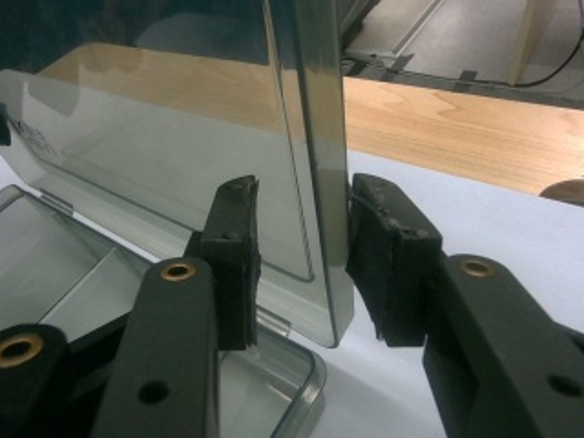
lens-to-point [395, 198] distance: 0.092 m.
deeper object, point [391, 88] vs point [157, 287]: Point [391, 88].
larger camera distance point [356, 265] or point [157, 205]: Point [157, 205].
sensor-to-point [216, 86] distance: 0.095 m.
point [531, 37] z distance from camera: 1.312 m.
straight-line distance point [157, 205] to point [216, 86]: 0.078 m.
